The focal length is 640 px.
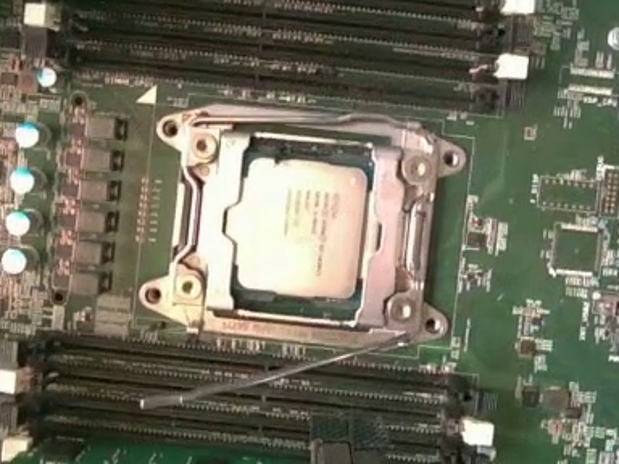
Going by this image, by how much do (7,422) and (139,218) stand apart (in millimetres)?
76

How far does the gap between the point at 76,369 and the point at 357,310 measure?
0.097 m

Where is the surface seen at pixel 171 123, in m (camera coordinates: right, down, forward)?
(-0.047, -0.037, 0.217)

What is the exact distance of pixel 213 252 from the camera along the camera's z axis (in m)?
0.212

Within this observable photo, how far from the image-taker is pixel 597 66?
0.215m

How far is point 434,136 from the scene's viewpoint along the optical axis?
214 mm

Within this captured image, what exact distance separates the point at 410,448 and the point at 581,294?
7.9cm

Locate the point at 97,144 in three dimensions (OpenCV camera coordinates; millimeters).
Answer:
(-72, -30, 215)

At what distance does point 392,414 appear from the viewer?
0.218 m

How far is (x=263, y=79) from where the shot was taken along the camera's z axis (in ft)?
0.693

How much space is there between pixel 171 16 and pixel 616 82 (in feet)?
0.504

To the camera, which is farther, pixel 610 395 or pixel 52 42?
pixel 610 395

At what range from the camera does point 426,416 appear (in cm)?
21.8

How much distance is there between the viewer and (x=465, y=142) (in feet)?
0.711

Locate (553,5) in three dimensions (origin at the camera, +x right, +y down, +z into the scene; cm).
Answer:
(8.4, -7.8, 21.4)

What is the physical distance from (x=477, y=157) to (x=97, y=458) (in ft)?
0.538

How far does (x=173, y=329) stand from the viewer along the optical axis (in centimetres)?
22.0

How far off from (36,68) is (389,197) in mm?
128

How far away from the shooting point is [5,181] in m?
0.218
